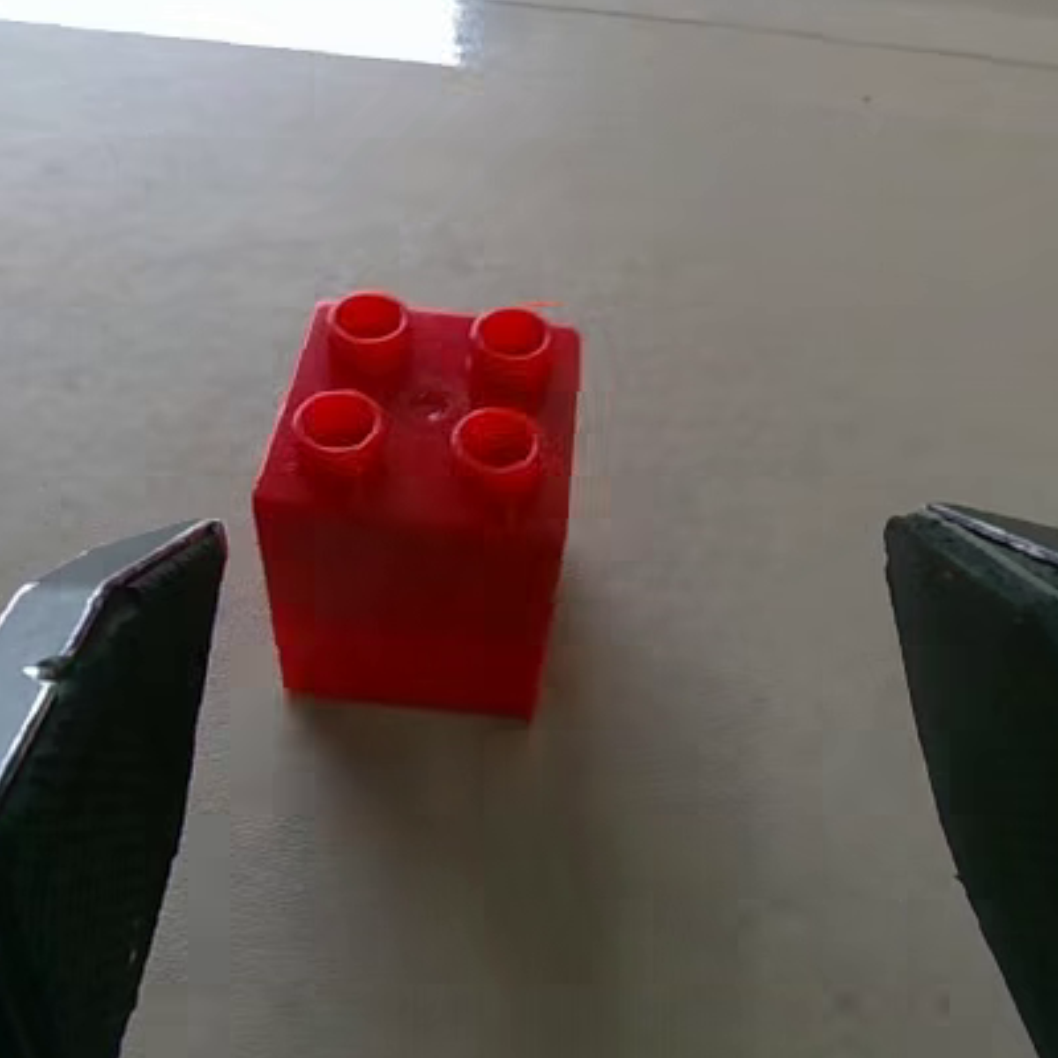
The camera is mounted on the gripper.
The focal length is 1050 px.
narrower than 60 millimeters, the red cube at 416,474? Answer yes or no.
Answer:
yes
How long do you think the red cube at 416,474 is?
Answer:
45 millimeters
